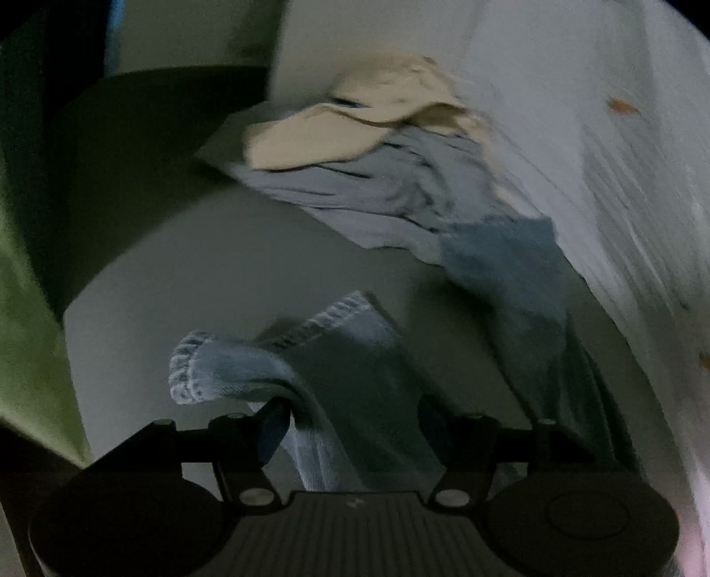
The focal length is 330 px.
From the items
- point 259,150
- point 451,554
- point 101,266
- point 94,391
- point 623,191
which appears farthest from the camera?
point 623,191

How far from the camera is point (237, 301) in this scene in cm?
26.1

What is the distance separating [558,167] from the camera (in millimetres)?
494

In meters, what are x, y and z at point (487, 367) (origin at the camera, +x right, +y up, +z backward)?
(0.134, -0.044, -0.306)

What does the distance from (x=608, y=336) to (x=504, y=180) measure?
1.199ft

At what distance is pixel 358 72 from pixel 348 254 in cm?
30.1

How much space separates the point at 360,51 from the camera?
0.363 meters

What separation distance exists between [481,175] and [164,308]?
1.187 feet

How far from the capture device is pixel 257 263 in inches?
11.30

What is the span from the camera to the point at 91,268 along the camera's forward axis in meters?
0.230

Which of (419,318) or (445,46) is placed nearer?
(419,318)

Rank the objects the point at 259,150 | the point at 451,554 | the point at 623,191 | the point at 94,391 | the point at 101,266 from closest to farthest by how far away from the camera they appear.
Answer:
the point at 451,554 < the point at 94,391 < the point at 101,266 < the point at 259,150 < the point at 623,191

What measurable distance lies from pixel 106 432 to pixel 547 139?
75.4cm

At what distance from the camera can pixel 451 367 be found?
29.1cm

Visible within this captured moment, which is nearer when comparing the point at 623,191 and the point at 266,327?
the point at 266,327

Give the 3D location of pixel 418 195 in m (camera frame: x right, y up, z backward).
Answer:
(0.073, 0.137, -0.335)

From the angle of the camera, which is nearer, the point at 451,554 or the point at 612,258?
the point at 451,554

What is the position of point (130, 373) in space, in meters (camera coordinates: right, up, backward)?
(-0.160, -0.037, -0.202)

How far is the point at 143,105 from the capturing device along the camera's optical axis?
0.360 meters

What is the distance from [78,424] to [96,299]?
0.105 metres

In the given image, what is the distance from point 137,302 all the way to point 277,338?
12.2cm

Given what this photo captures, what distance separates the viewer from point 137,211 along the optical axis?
0.276 m

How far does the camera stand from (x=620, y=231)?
17.20 inches
